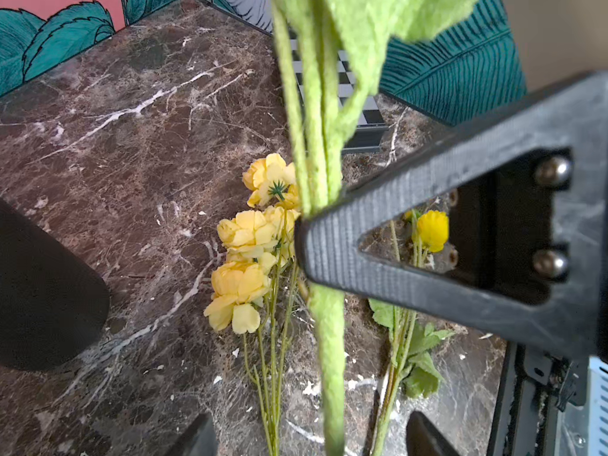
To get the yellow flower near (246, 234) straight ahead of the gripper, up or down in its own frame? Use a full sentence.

In the tool frame, pointing straight at the yellow flower near (246, 234) requires the gripper to move down.

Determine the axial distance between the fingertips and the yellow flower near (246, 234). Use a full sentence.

Moving straight along its axis, the tool tip reaches the level of the yellow flower near (246, 234) after 20.4 cm.

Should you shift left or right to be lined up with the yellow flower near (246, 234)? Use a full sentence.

Relative to the gripper, the yellow flower near (246, 234) is on the left.

